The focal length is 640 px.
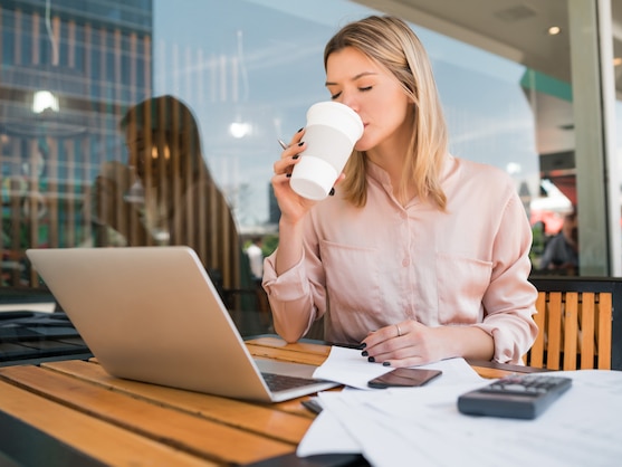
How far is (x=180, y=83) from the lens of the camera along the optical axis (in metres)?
2.58

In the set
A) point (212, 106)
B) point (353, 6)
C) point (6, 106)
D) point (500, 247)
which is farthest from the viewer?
point (353, 6)

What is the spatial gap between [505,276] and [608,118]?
105 inches

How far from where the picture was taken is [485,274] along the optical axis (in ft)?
4.11

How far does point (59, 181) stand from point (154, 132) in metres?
0.51

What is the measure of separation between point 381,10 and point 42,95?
2.00m

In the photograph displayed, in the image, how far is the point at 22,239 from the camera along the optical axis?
1.90m

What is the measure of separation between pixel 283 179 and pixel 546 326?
0.72m

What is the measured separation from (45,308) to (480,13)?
3.13 m

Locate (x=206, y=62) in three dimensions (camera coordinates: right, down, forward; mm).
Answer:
(-452, -737, 2734)

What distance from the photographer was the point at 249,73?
2.97 metres

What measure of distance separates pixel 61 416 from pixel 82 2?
1.89 metres

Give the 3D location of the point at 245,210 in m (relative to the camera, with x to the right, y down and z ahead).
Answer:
(-0.31, -0.11, 2.96)

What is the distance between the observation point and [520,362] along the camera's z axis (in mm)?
1181

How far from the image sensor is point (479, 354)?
3.42 ft

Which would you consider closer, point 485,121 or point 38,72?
point 38,72

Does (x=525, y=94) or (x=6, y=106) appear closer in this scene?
(x=6, y=106)

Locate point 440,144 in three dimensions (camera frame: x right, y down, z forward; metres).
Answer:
(0.28, -0.19, 1.38)

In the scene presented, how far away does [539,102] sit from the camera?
13.5 ft

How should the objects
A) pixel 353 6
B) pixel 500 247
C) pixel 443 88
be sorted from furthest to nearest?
pixel 443 88, pixel 353 6, pixel 500 247

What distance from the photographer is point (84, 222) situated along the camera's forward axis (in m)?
2.12

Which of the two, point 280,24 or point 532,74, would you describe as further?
point 532,74

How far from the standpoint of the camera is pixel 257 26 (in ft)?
9.67
